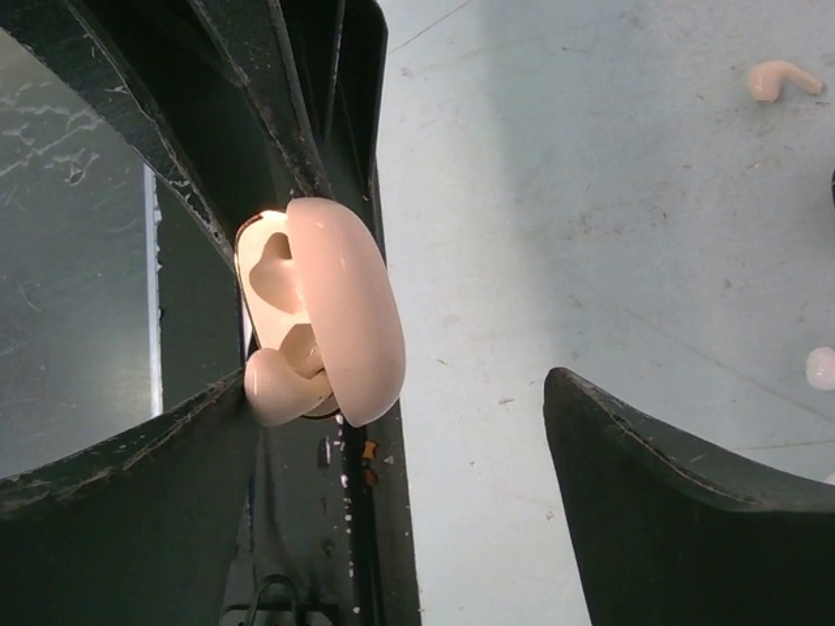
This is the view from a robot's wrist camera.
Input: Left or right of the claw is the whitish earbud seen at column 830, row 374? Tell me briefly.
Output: Pretty sure it's right.
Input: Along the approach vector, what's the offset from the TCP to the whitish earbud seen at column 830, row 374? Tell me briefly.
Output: Approximately 4.8cm.
